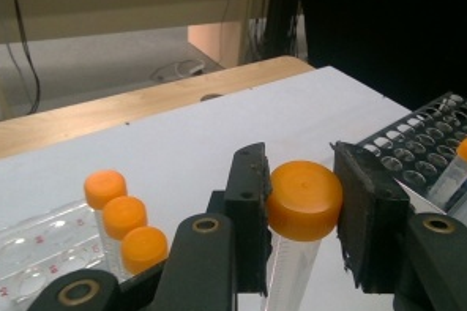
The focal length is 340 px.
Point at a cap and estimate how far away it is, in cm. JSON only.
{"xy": [106, 182], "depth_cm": 18.1}
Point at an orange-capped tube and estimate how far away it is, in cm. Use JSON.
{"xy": [305, 196], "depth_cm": 9.5}
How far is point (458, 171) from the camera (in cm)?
27.2
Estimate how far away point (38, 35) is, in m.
1.30
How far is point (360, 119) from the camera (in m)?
0.52
